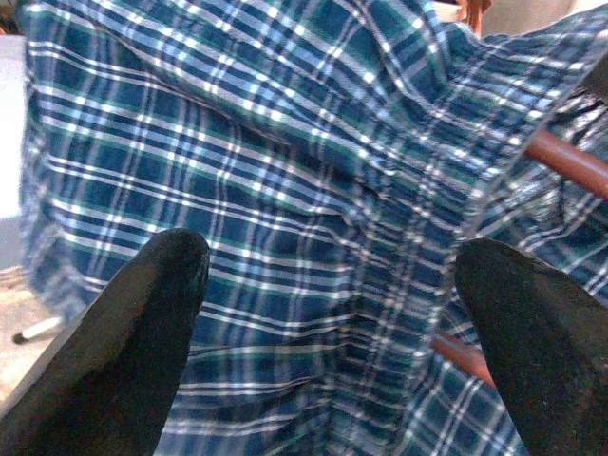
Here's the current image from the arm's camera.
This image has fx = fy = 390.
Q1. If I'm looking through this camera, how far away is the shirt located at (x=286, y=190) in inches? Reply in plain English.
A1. 5.6 inches, roughly.

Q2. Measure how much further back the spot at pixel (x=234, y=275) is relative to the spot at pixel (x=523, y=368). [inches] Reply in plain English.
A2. It's 2.8 inches deeper.

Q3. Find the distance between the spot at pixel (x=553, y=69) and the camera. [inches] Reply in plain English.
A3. The camera is 4.6 inches from the spot at pixel (x=553, y=69).

